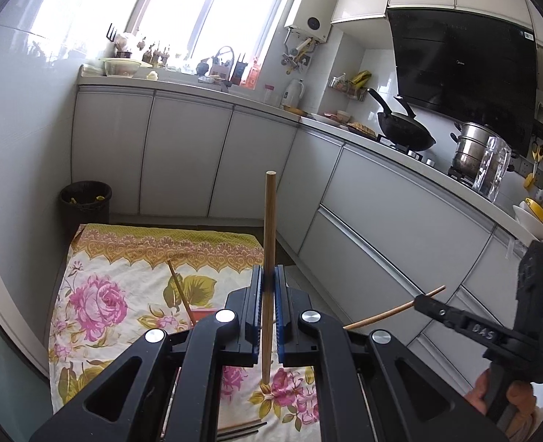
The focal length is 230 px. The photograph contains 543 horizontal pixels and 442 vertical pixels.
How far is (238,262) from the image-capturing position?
67.2 cm

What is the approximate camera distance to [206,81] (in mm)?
1230

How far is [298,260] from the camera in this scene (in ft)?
4.20

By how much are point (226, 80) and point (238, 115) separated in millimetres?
494

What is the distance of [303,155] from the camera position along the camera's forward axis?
120.4cm

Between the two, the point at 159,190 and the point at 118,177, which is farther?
the point at 159,190

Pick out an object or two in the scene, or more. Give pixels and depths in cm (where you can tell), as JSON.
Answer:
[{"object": "black waste bin", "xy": [85, 204]}, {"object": "steel pot", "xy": [472, 152]}, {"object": "black wok", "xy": [404, 130], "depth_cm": 84.7}]

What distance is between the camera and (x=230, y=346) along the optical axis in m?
0.07

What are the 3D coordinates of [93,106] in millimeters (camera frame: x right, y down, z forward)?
(-802, -510, 688)

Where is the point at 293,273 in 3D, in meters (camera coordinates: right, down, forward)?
(0.122, 0.290, 1.239)

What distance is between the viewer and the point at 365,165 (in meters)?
0.86

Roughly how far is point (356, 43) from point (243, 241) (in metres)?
1.73

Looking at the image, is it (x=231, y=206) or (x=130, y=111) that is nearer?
(x=130, y=111)

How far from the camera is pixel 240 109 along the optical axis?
41.03 inches

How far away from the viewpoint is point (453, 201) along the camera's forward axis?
0.55 meters

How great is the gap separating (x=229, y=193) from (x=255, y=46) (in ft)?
4.01

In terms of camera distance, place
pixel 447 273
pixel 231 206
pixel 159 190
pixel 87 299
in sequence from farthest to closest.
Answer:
pixel 231 206 > pixel 159 190 > pixel 447 273 > pixel 87 299

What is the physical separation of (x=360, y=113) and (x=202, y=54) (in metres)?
1.27
